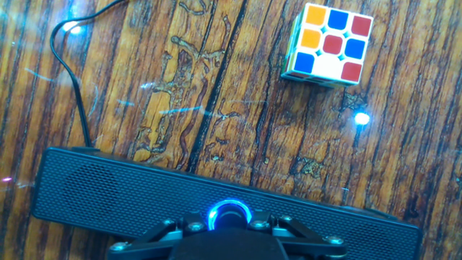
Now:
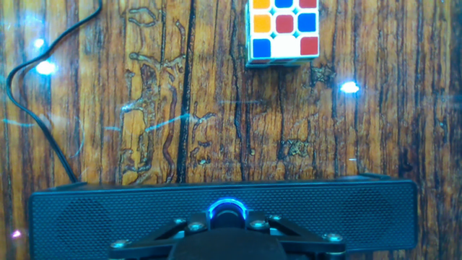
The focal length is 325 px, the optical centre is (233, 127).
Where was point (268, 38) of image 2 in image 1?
[313, 55]
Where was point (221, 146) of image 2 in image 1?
[237, 148]
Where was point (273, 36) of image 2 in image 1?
[318, 53]
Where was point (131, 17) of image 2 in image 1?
[182, 2]
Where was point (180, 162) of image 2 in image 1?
[193, 153]
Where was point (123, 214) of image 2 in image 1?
[131, 189]
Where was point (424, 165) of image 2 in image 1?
[431, 216]
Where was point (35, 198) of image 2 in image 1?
[49, 152]
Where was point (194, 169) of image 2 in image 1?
[206, 163]
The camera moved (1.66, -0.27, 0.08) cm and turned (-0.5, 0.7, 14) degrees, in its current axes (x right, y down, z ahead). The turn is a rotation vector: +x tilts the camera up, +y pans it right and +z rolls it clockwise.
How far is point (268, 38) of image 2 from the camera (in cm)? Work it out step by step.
In image 1: (313, 55)
Lens distortion: small
Without the rotation = (313, 55) rotated by (0.5, -0.7, -14) degrees = (289, 35)
Shift in x = 289 - 268 = 21 px
Pixels from centre = 289 - 233 = 56 px
Depth = (focal length * move right - pixels from centre * move ahead) / shift = (325 * 1.66 - 56 * 0.08) / 21 = (539.5 - 4.48) / 21 = 535.02 / 21 = 25.5 cm
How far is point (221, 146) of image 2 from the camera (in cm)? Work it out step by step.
In image 1: (237, 148)
Lens distortion: small
Without the rotation = (237, 148) rotated by (0.5, -0.7, -14) degrees = (238, 144)
Shift in x = 238 - 221 = 17 px
Pixels from centre = 238 - 233 = 5 px
Depth = (focal length * move right - pixels from centre * move ahead) / shift = (325 * 1.66 - 5 * 0.08) / 17 = (539.5 - 0.4) / 17 = 539.1 / 17 = 31.7 cm
